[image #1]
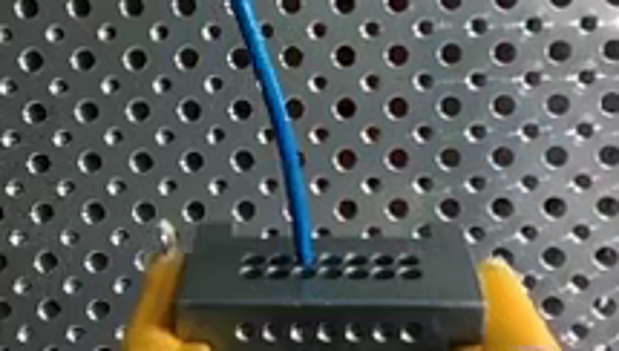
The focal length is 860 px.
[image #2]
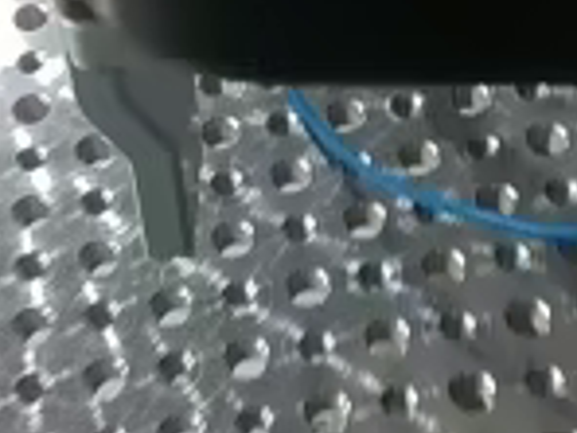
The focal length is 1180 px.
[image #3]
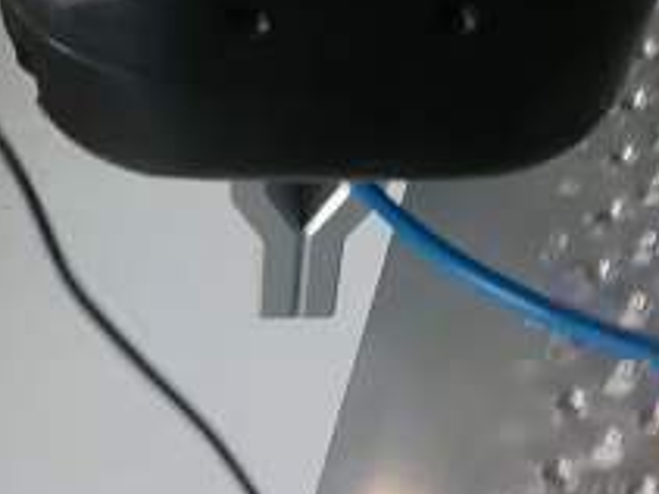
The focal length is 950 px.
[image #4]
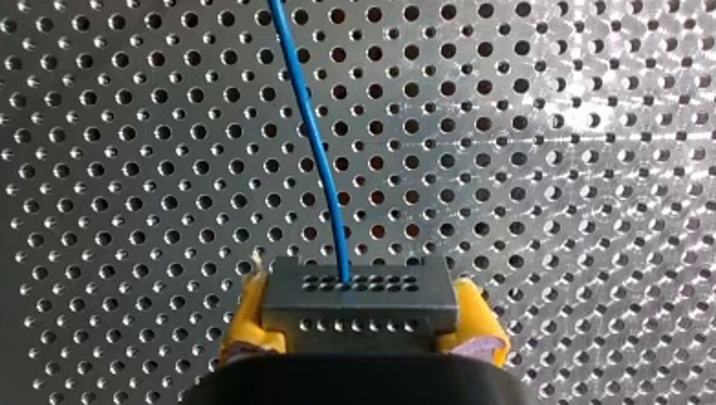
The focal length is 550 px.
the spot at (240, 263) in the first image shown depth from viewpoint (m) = 0.122
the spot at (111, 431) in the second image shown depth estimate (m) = 0.232
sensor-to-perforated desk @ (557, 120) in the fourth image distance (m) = 0.315
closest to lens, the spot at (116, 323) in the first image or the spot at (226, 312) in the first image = spot at (226, 312) in the first image
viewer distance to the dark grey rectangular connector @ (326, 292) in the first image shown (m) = 0.115
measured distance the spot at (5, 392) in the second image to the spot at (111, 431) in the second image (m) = 0.024
